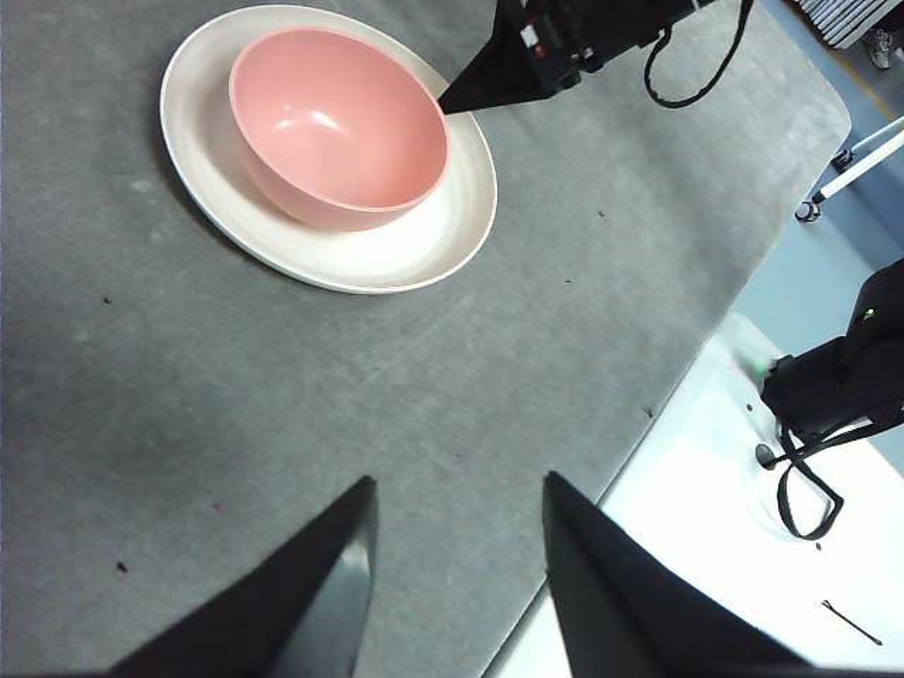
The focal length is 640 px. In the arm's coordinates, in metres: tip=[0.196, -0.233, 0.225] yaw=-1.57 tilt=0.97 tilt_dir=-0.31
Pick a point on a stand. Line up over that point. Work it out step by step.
Stand: pixel (834, 408)
Going straight down, the gripper lands at: (277, 628)
Gap right in the picture ≈ 0.370 m
Gap up in the picture ≈ 0.160 m
Picture right, in the arm's axes = (cos(yaw), sin(yaw)) = (cos(-1.57), sin(-1.57)) = (0.001, -1.000)
Picture up, in the arm's axes = (-sin(yaw), cos(yaw)) = (1.000, 0.001)
Move = gap right · picture right + gap up · picture up = 0.370 · (0.001, -1.000) + 0.160 · (1.000, 0.001) = (0.160, -0.370) m
Goal = tip + move = (0.196, -0.233) + (0.160, -0.370) = (0.356, -0.603) m
Length of the move = √(0.160² + (-0.370)²) = 0.403 m
Lined up before moving (within 0.02 m)? 0.403 ≥ 0.02, so no
